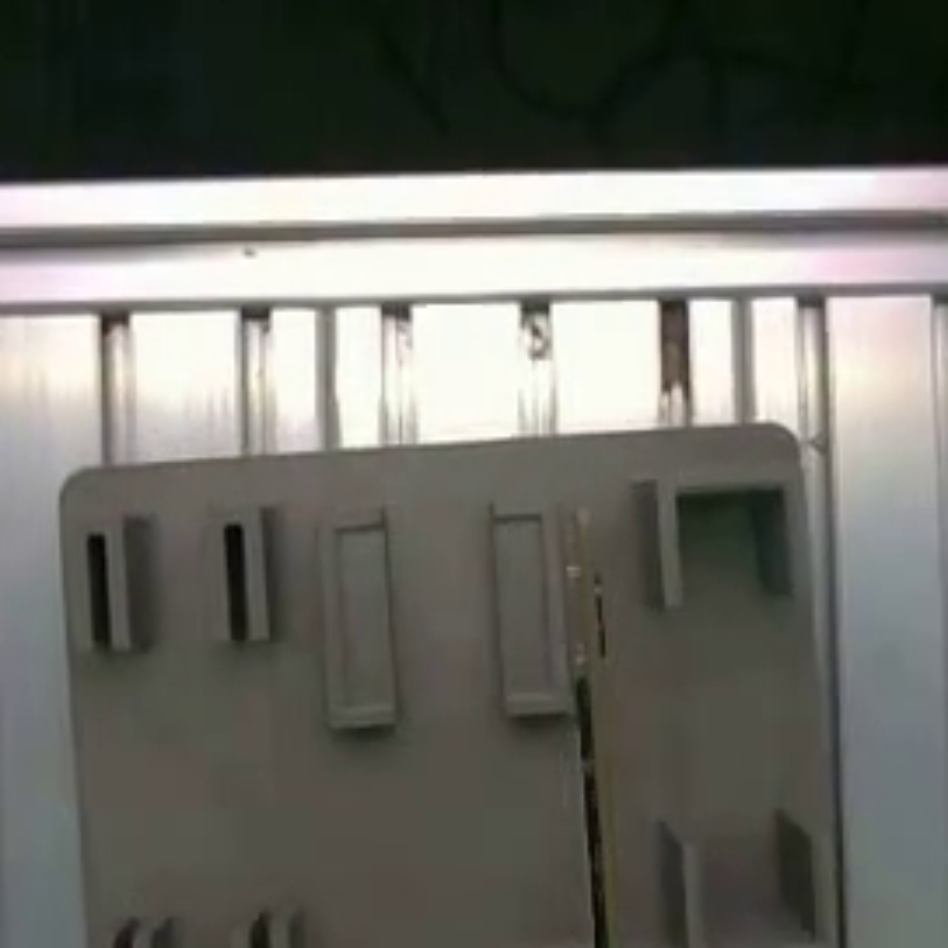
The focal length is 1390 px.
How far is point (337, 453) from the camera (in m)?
0.388
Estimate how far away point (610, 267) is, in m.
0.400
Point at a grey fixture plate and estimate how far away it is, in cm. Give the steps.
Location: (334, 813)
Edge pixels: (83, 830), (833, 777)
Size in the image = sqrt((833 - 83)**2 + (830 - 777)**2) = 752 px
Actual size ~ 21.0 cm
Distance = focal length * actual size / size in the image = 1390 * 21.0 / 752 = 38.8 cm
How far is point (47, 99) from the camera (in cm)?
125.5
